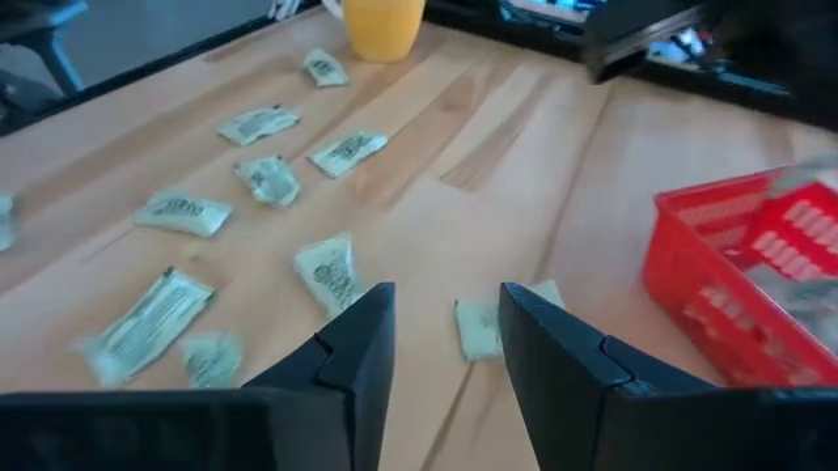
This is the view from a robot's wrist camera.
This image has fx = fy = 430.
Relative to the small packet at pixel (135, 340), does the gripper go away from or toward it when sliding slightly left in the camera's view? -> toward
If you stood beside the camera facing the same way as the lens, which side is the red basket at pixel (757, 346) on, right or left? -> right
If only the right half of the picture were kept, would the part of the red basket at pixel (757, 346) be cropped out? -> no
